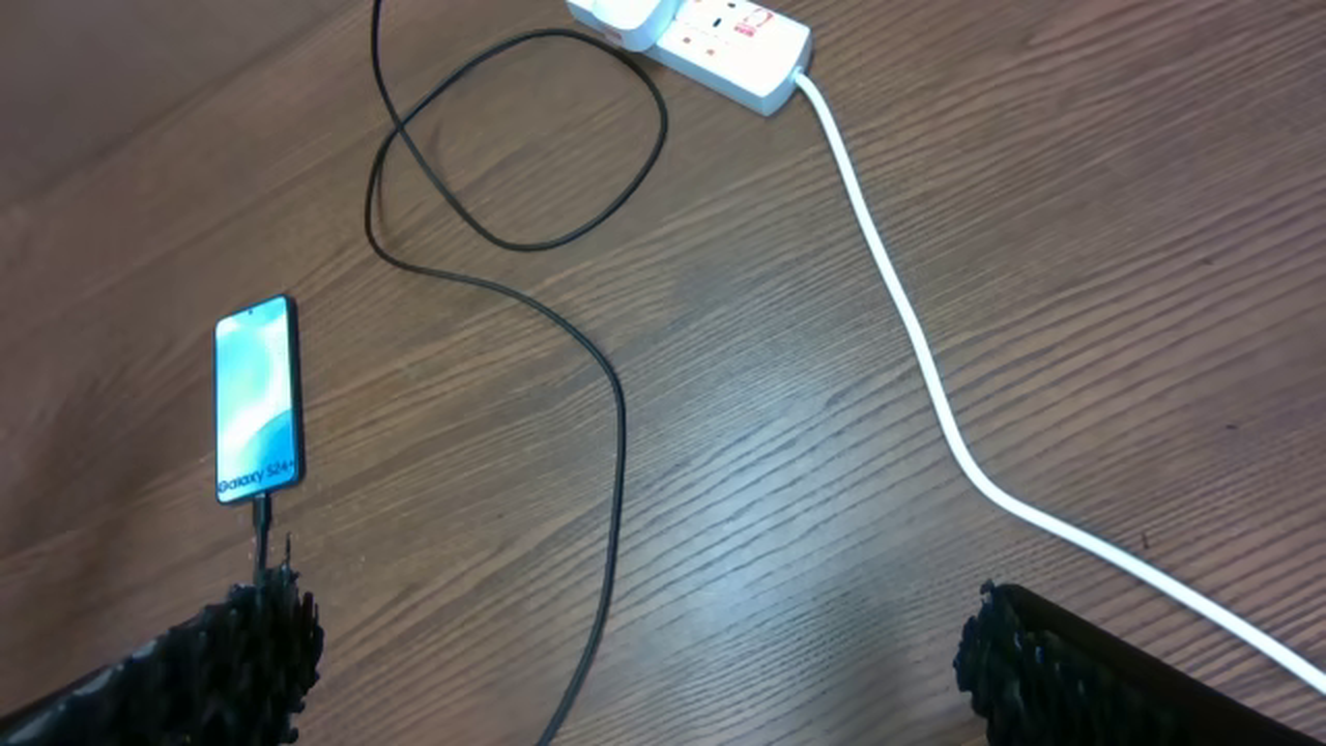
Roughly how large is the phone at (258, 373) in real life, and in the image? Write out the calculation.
Physical size ~ 15.5 cm
Edge pixels: (258, 305), (258, 494)
Size in the image = 494 - 305 = 189 px
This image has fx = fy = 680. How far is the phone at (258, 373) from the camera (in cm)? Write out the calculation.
Distance = focal length * physical size / size in the image = 680 * 15.5 / 189 = 55.8 cm
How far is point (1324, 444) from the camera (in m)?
0.340
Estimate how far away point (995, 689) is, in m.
0.092
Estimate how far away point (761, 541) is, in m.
0.402
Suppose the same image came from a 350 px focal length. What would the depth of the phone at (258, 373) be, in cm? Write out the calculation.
Distance = focal length * physical size / size in the image = 350 * 15.5 / 189 = 28.7 cm
